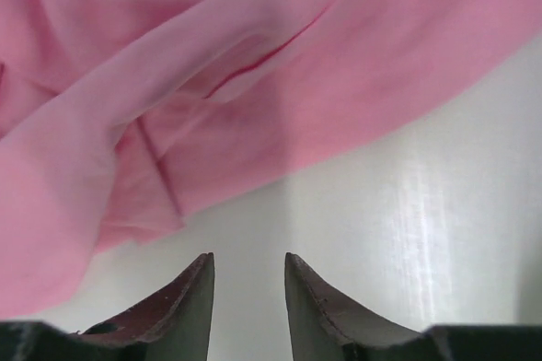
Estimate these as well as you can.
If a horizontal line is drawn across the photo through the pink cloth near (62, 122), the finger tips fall below it.
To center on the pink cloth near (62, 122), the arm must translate left.
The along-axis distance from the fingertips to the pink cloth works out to 0.075 m.
